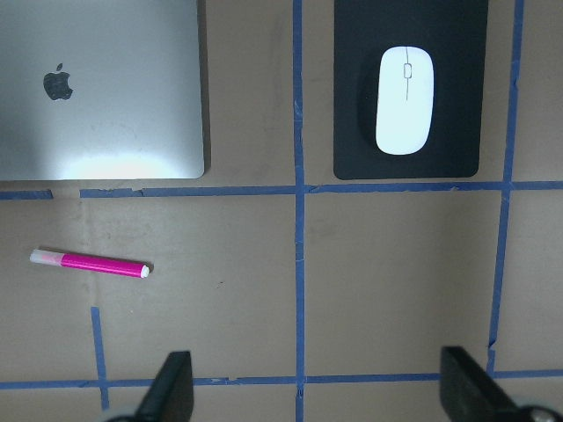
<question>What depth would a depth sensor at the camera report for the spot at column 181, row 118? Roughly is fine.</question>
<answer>approximately 44 centimetres</answer>
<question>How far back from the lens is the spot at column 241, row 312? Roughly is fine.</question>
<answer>approximately 49 centimetres</answer>
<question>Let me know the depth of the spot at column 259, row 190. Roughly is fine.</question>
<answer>approximately 46 centimetres</answer>
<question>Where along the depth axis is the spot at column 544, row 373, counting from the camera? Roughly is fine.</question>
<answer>approximately 51 centimetres</answer>
